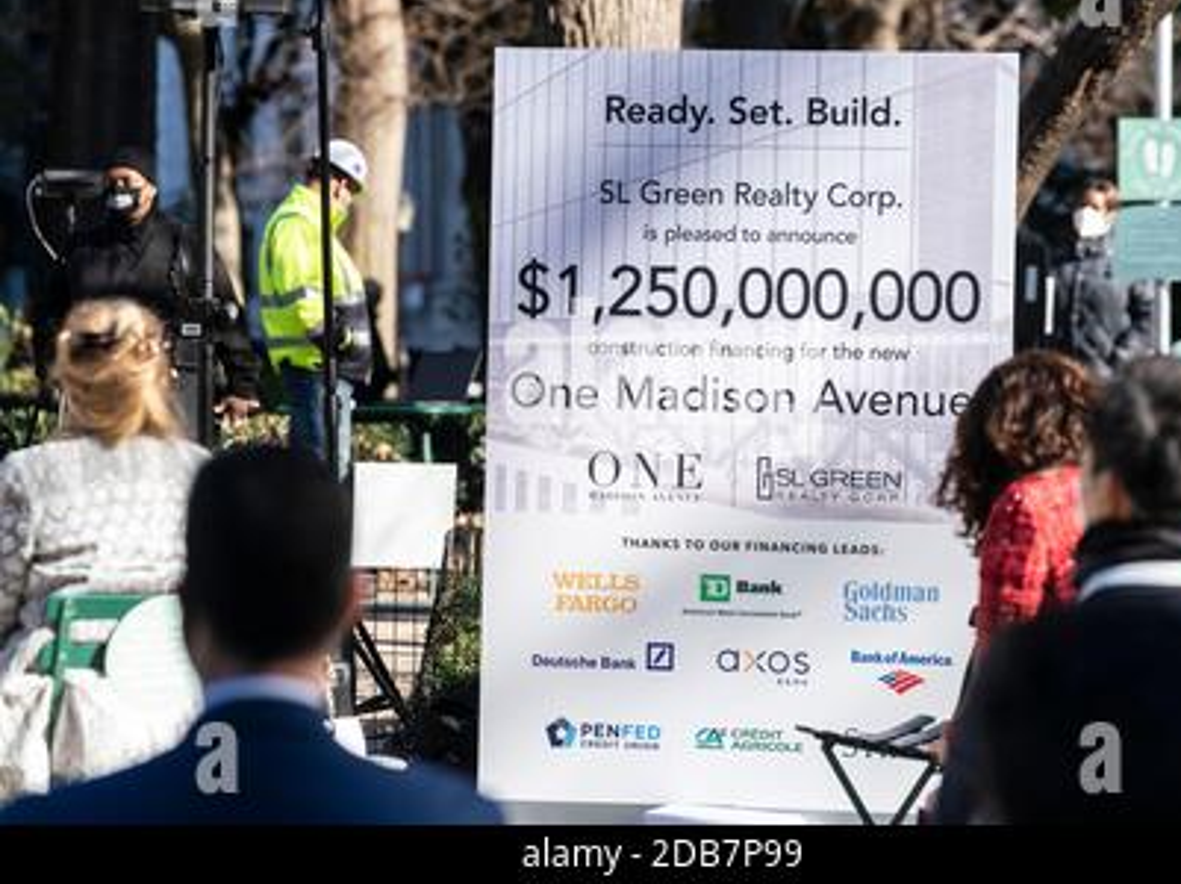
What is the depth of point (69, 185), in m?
13.35
